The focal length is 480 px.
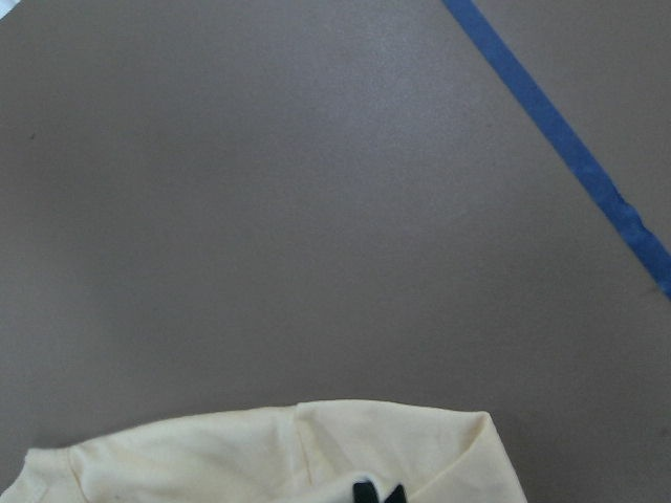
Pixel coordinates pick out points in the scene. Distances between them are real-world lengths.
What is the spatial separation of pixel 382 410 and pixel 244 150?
0.13 m

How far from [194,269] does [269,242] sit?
0.04 m

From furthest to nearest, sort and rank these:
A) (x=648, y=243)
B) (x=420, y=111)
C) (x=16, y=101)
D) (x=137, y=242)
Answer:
(x=16, y=101) → (x=137, y=242) → (x=420, y=111) → (x=648, y=243)

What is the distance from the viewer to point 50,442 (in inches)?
9.33

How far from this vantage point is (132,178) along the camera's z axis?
0.25 m

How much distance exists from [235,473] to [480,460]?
100 mm

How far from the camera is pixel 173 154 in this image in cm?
24.3

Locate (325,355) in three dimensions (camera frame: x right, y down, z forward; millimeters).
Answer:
(-5, 46, 209)

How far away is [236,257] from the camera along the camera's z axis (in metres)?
0.23

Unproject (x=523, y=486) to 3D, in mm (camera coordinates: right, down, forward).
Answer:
(72, 91, 186)

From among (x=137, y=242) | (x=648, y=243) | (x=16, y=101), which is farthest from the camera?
(x=16, y=101)

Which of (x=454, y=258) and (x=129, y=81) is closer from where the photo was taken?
(x=454, y=258)

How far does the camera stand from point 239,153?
0.23 m

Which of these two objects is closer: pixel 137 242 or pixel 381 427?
pixel 381 427

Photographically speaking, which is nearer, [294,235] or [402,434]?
[402,434]

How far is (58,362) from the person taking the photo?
241mm

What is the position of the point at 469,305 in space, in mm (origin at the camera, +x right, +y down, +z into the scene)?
(54, 23, 199)

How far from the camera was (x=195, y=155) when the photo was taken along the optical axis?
24.0 centimetres

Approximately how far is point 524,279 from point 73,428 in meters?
0.22

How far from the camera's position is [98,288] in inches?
9.52

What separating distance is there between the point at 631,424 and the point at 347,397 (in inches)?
4.25

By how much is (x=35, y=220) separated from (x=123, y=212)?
0.178 ft

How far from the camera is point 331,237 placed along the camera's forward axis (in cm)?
21.6
